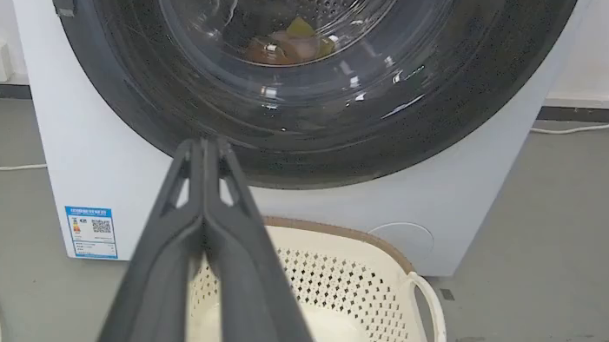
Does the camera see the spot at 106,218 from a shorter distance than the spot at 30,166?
yes
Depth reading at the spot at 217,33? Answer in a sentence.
It's about 0.476 meters away.
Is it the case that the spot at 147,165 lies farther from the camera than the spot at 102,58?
yes
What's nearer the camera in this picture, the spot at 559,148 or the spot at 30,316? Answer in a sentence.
It looks like the spot at 30,316 is nearer.
